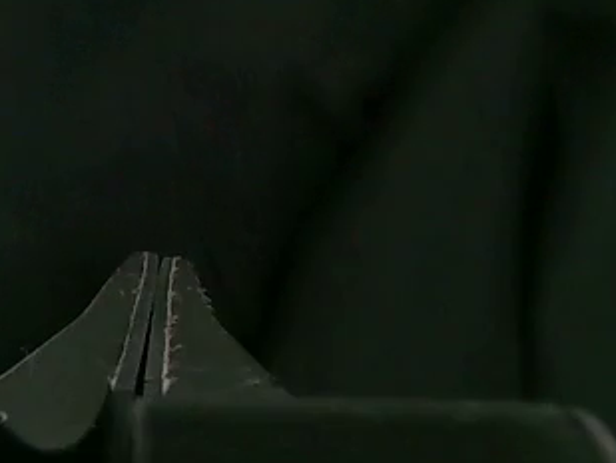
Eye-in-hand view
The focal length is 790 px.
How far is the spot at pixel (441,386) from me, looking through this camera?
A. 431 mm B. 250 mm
B
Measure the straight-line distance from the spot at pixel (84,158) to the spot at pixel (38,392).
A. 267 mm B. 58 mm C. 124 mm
C
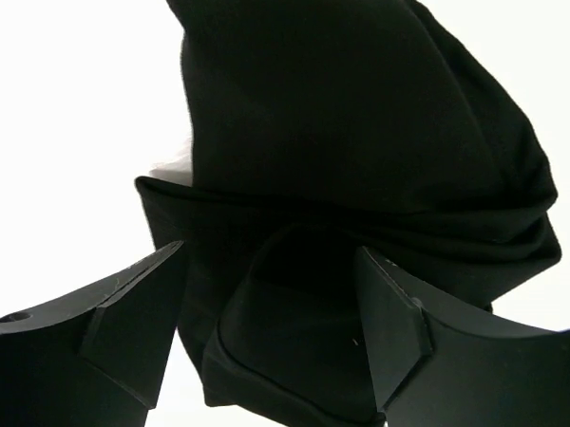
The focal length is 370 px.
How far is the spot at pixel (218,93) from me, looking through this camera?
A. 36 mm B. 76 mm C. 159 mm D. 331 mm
C
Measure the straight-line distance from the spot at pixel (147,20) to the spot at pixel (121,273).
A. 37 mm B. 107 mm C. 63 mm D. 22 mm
B
